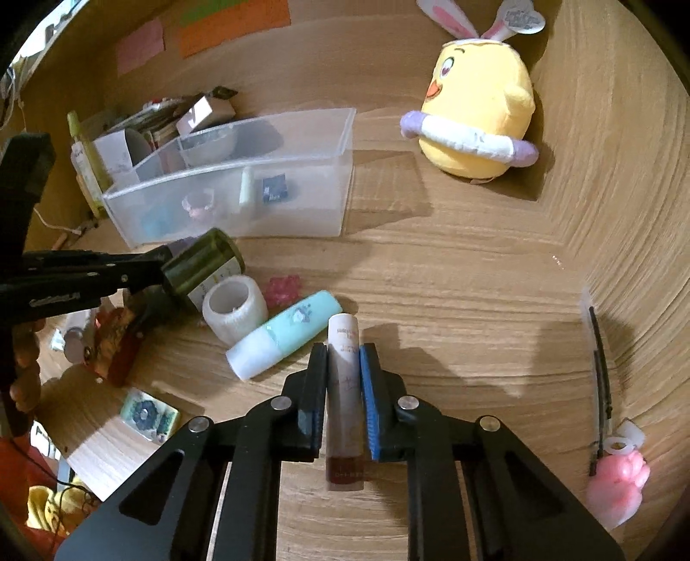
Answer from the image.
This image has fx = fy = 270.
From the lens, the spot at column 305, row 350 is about 5.8 inches away.
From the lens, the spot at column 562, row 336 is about 5.1 inches away.
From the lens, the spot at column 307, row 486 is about 3.8 inches away.
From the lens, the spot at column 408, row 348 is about 5.6 inches away.
